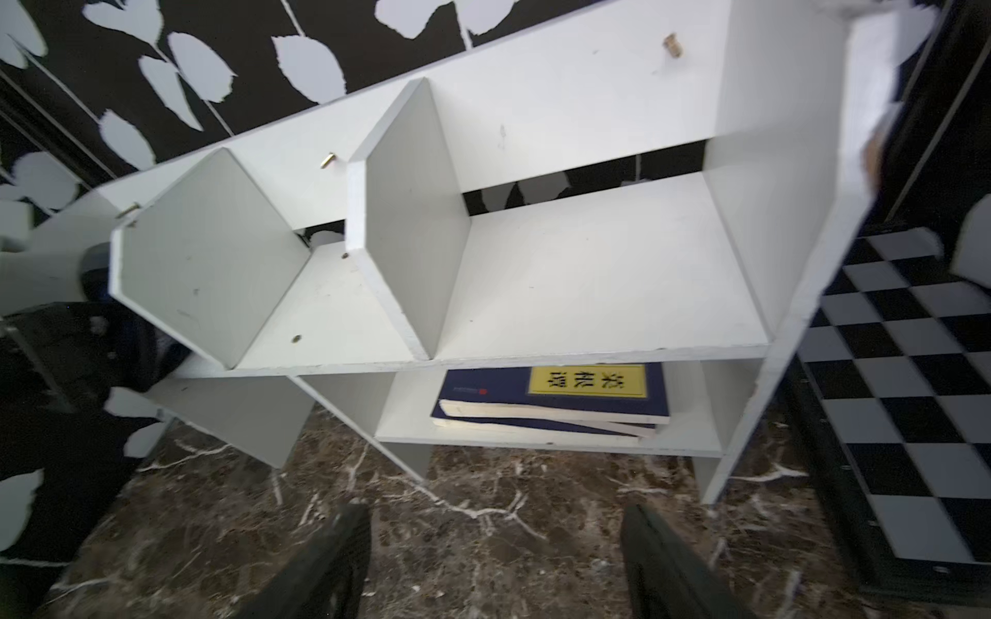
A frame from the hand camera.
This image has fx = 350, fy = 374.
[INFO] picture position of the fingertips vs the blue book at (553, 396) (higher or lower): lower
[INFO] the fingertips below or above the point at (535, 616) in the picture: above
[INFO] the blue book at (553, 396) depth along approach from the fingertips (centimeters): 16.9
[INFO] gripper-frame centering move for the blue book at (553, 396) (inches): 1.8 right / 3.7 down
